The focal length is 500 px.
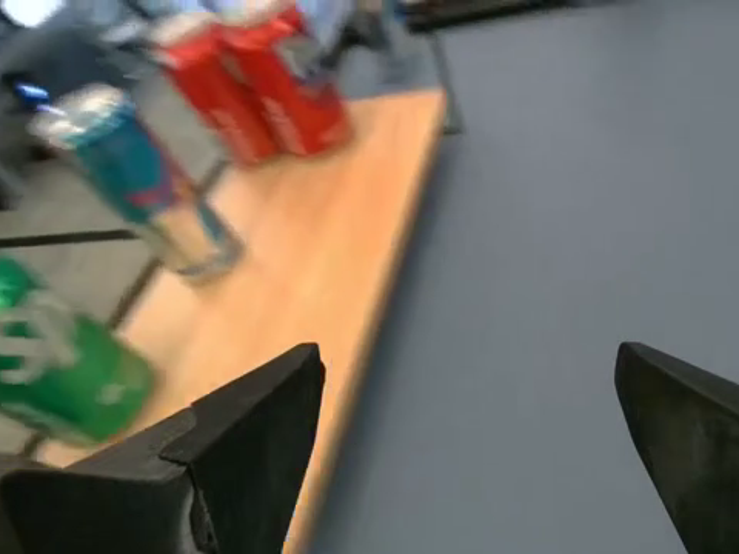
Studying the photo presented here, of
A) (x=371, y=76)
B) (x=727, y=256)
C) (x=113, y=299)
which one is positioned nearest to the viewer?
(x=727, y=256)

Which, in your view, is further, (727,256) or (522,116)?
(522,116)

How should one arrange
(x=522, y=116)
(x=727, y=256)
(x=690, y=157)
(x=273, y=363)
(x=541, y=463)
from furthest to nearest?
1. (x=522, y=116)
2. (x=690, y=157)
3. (x=727, y=256)
4. (x=541, y=463)
5. (x=273, y=363)

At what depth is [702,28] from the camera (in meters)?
0.466

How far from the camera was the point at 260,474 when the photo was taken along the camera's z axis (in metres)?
0.078

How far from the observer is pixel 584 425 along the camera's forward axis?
264 mm

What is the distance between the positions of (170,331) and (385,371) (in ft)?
0.507

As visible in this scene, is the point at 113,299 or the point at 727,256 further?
the point at 113,299

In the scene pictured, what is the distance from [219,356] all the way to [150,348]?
0.061m

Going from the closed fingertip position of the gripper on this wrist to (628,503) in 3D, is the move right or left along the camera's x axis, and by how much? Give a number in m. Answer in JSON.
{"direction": "right", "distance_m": 0.105}

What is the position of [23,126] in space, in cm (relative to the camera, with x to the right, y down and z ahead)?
(-206.8, -90.5, 322.6)

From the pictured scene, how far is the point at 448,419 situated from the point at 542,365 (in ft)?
0.218

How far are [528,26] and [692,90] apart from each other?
245 mm

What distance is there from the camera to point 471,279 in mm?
363

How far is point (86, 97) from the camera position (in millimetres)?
332

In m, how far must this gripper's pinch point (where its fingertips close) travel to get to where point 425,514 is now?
0.187

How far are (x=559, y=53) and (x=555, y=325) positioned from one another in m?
0.362

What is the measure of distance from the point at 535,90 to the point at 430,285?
265mm

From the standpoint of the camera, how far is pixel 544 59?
0.528 meters

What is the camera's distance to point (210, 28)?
15.86 inches

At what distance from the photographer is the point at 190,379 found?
1.068 feet

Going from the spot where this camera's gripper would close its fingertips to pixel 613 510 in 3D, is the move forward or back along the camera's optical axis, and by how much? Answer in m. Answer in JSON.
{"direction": "forward", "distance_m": 0.123}

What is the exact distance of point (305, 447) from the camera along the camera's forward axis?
0.097 m

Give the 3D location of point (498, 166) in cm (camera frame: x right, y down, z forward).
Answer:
(11.6, -9.9, 43.8)

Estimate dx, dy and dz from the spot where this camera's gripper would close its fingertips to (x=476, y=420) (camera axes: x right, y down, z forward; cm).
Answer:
(4.1, 6.5, 18.1)

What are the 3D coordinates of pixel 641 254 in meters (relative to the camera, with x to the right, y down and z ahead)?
(0.186, -0.015, 0.323)

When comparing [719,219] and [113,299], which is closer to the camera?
[719,219]
